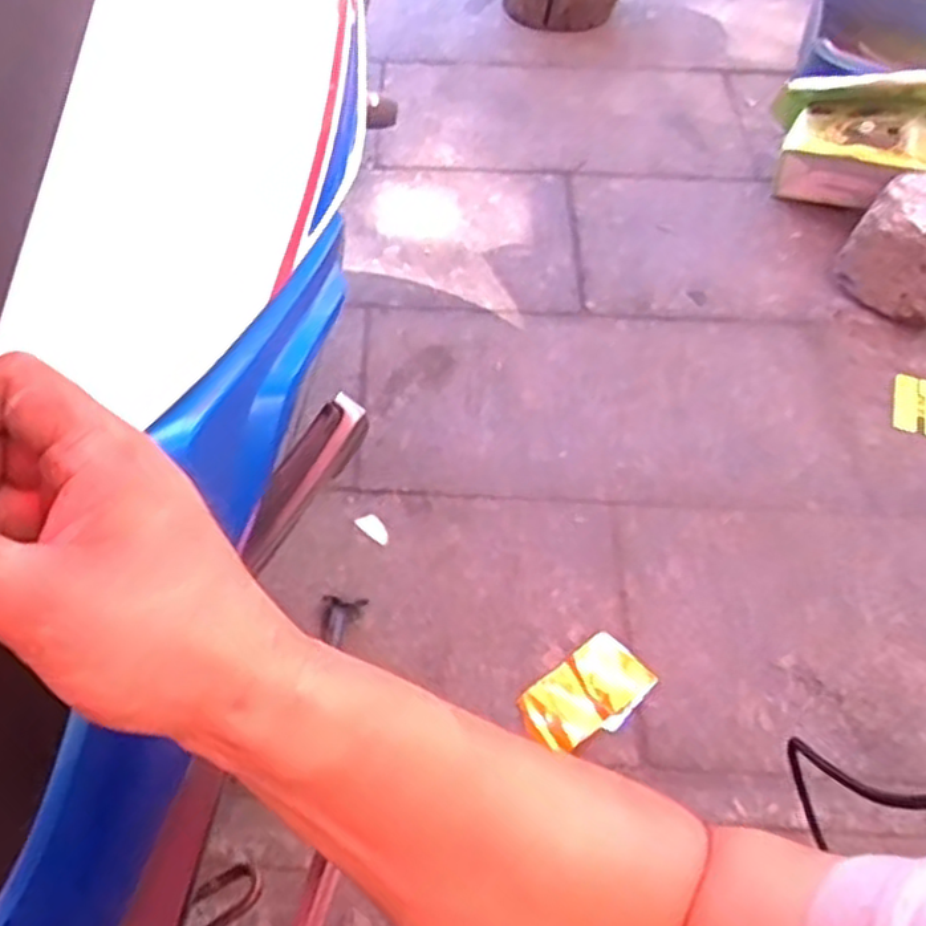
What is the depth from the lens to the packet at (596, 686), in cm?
91.5
